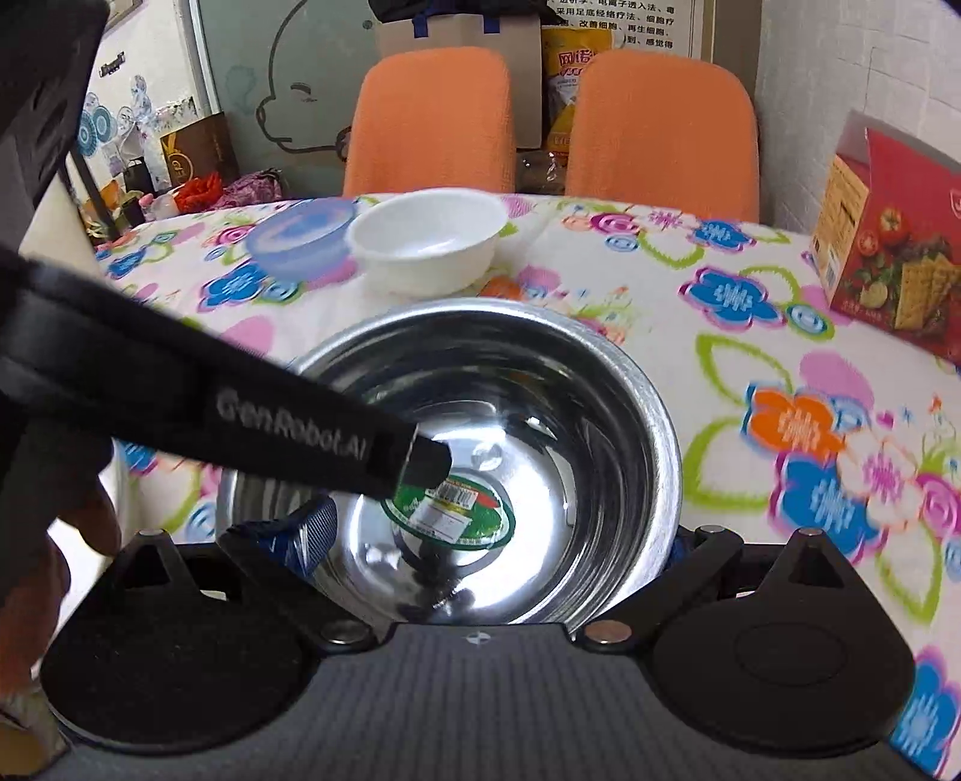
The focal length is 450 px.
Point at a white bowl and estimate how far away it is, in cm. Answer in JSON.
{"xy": [430, 241], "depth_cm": 35.0}
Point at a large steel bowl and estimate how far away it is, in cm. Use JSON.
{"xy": [571, 391], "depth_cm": 14.1}
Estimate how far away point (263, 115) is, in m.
1.295
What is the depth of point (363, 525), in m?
0.148
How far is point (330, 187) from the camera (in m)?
1.489
